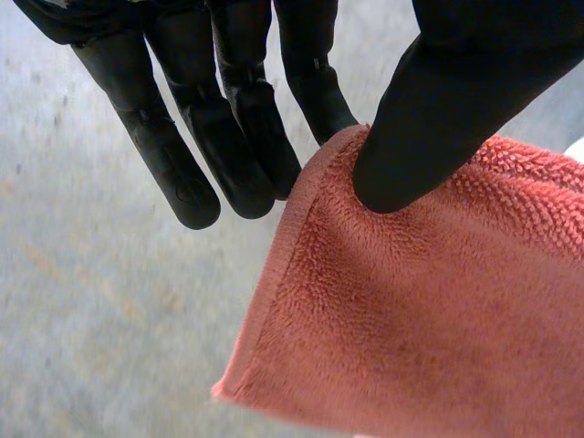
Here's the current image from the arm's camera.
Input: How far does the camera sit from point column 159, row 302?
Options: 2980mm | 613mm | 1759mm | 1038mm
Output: 613mm
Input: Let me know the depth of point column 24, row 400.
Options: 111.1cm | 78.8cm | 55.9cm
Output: 55.9cm
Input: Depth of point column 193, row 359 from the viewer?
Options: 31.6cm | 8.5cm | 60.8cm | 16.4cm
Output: 60.8cm
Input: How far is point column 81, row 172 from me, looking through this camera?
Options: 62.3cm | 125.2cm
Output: 62.3cm
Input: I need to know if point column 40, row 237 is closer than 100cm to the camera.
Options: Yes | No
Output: Yes
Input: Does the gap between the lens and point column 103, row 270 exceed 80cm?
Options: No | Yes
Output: No
